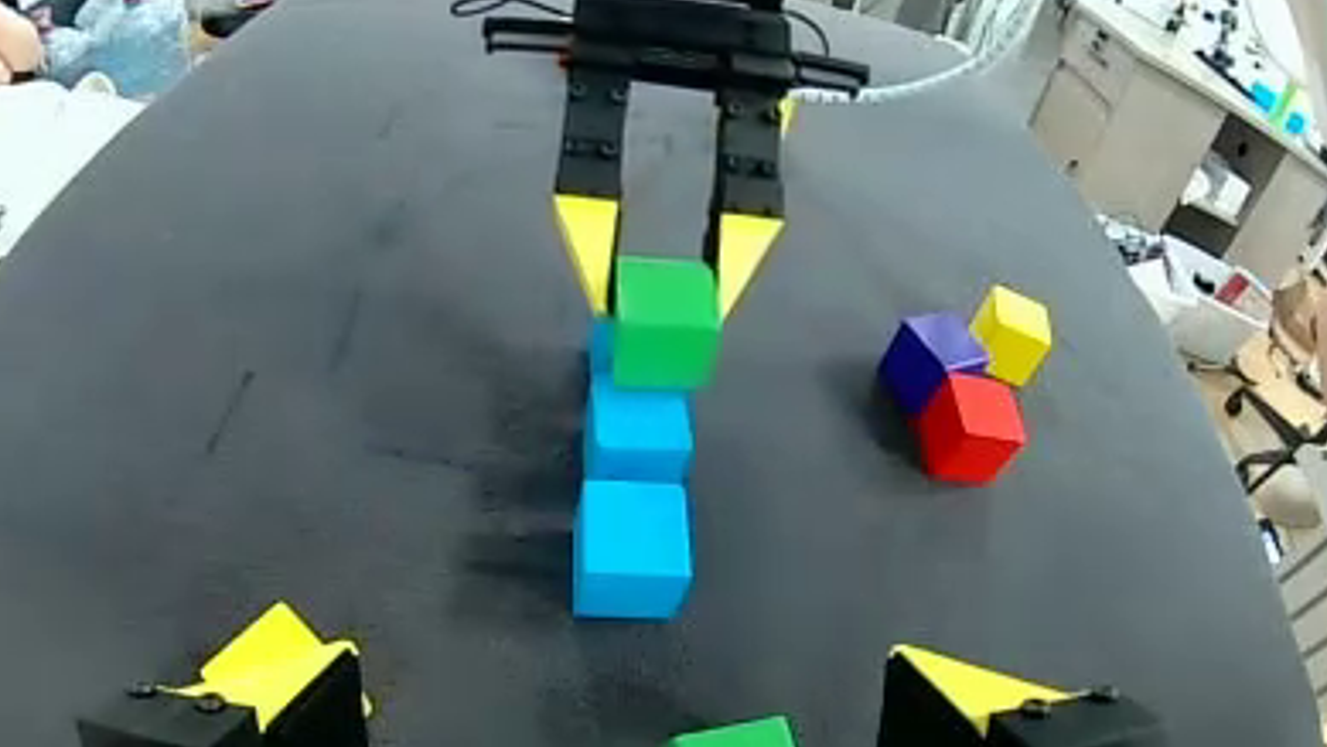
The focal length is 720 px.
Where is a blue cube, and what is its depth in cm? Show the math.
Location: (629, 540)
Opposite edges: (632, 482), (632, 619)
Span in pixels = 619 - 482 = 137 px
Actual span ≈ 4.0 cm
Depth = focal length × actual span / span in pixels = 720 × 4.0 / 137 = 21.0 cm
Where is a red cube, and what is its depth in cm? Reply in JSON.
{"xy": [970, 431], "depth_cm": 24.1}
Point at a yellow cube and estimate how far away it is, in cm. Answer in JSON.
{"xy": [1008, 325], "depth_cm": 28.8}
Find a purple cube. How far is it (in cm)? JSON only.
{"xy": [932, 346], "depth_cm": 26.8}
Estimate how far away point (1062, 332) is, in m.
0.346
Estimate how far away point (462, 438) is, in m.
0.244
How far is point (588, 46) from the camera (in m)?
0.226
